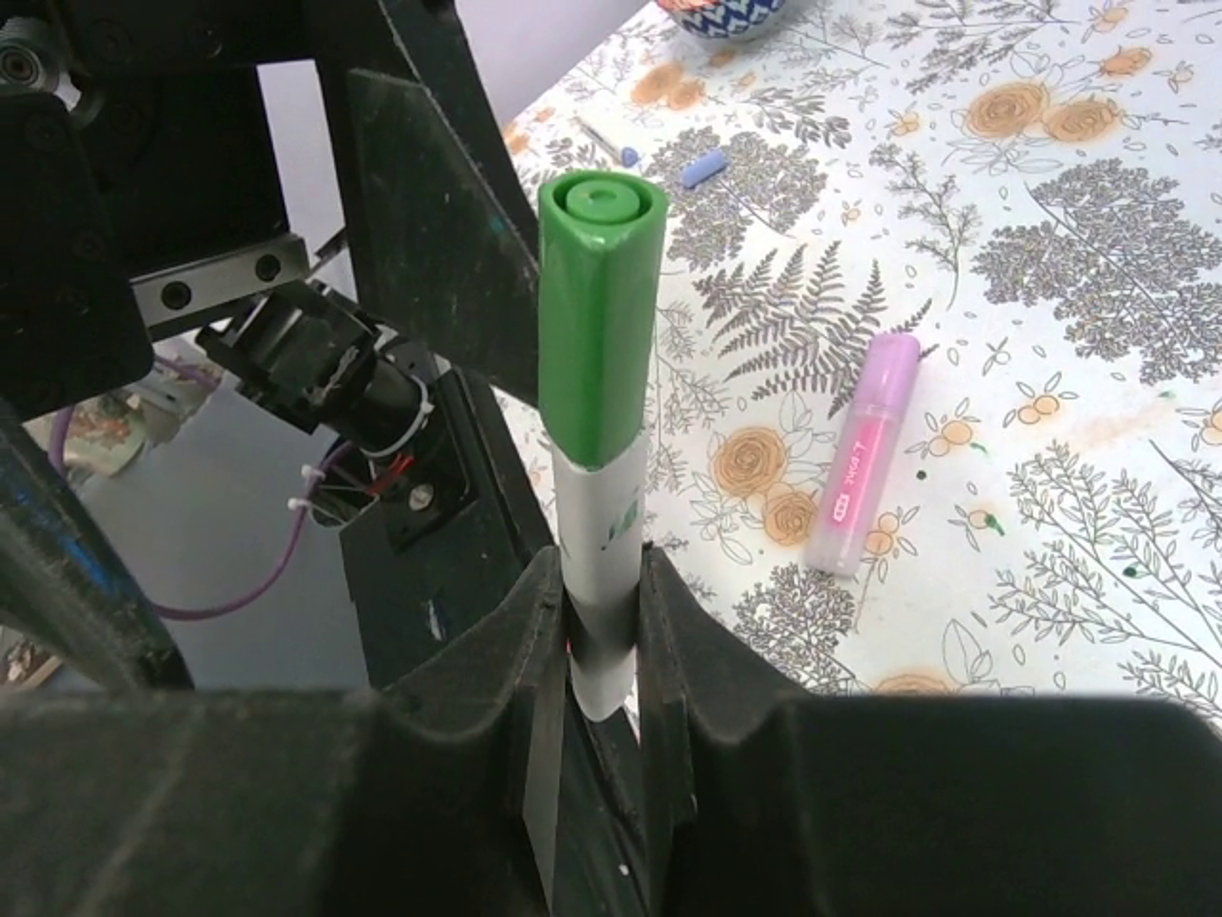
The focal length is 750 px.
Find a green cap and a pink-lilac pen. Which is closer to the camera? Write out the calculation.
Green cap: at (600, 218), depth ≈ 6.8 cm
Pink-lilac pen: at (892, 358), depth ≈ 34.5 cm
Depths: 6.8 < 34.5
Closer: green cap
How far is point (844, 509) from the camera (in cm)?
32.7
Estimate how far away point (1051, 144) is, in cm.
37.5
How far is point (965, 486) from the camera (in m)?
0.319
